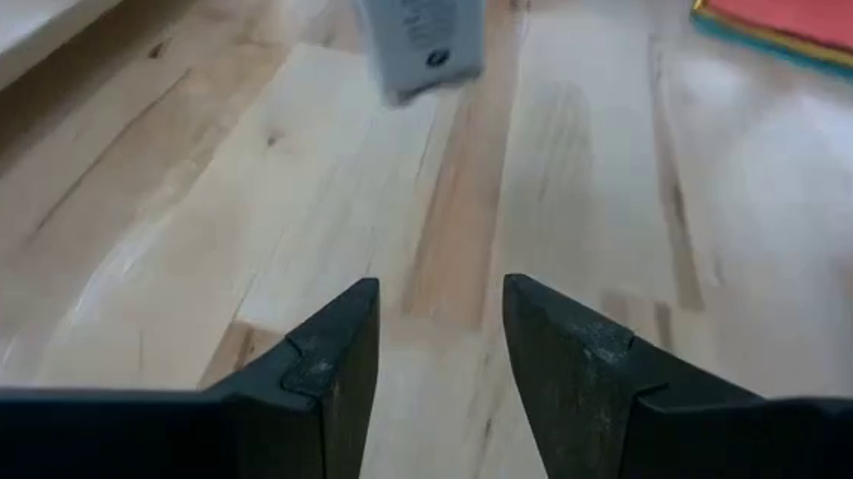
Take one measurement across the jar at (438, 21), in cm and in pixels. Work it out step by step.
Actual size ≈ 4.2 cm
Opposite edges: (363, 21), (483, 21)
Size in the image = 483 − 363 = 120 px
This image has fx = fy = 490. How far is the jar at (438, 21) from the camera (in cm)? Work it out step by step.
Depth = focal length × actual size / size in the image = 490 × 4.2 / 120 = 17.1 cm
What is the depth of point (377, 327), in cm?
9.2
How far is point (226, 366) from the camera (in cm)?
16.5
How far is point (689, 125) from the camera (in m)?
0.277
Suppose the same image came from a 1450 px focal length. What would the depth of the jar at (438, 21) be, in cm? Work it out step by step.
Depth = focal length × actual size / size in the image = 1450 × 4.2 / 120 = 50.8 cm
